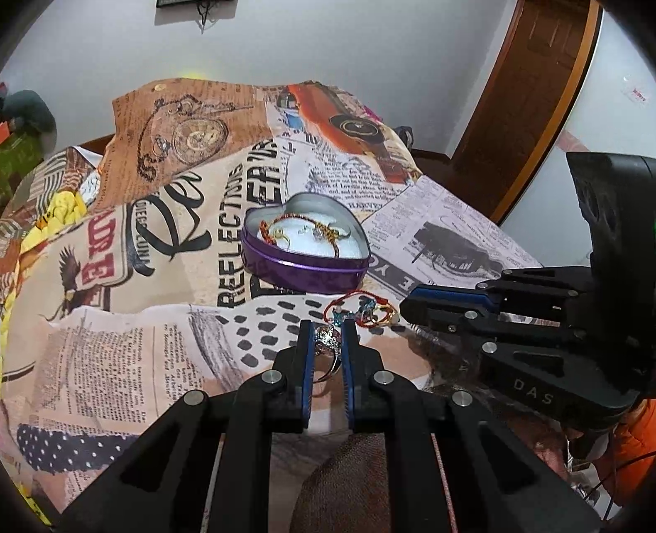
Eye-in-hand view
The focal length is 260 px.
Question: Which one is deeper in the image, point [274, 373] or the purple heart-shaped tin @ [303, 272]?
Answer: The purple heart-shaped tin @ [303, 272].

Question: Which one is closer up, point [124, 240] or the newspaper-print cloth @ [162, 328]?
Answer: The newspaper-print cloth @ [162, 328].

Question: how much deeper in the frame is point [133, 261] than point [169, 448]
No need to be exact. Don't use digits.
Answer: Fifteen centimetres.

